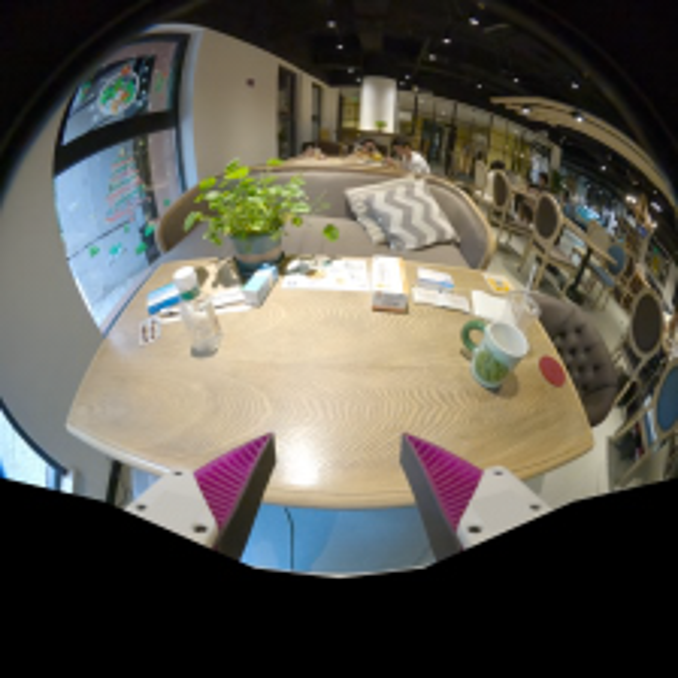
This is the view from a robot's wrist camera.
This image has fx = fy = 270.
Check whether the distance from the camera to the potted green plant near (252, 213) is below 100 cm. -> Yep.
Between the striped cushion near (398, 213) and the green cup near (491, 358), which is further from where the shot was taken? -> The striped cushion.
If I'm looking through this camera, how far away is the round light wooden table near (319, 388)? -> 42.3 cm.
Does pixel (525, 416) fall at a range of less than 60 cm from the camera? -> Yep.
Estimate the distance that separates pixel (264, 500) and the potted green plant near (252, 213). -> 55.4 cm.
